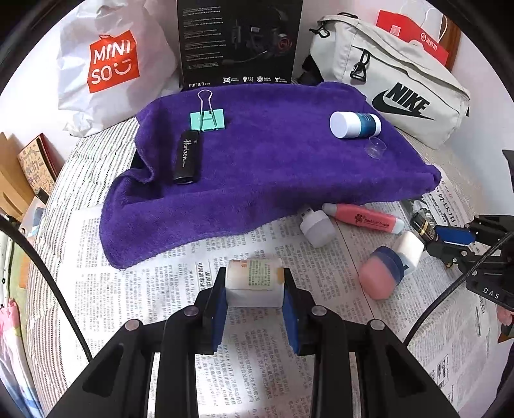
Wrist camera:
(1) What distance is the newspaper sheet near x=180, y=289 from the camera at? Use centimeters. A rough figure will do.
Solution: The camera sees the newspaper sheet near x=180, y=289 at a depth of 13 centimeters.
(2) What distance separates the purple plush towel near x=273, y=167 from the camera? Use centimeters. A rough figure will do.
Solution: From the viewpoint of this photo, the purple plush towel near x=273, y=167 is 19 centimeters away.
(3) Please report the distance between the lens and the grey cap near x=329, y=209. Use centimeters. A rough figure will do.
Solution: The camera sees the grey cap near x=329, y=209 at a depth of 16 centimeters.
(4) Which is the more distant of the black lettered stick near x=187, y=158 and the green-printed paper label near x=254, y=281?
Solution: Checking the black lettered stick near x=187, y=158 against the green-printed paper label near x=254, y=281, the farther from the camera turns out to be the black lettered stick.
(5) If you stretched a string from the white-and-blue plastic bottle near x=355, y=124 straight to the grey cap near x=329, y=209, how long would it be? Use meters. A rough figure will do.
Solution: The straight-line distance between the white-and-blue plastic bottle near x=355, y=124 and the grey cap near x=329, y=209 is 0.14 meters.
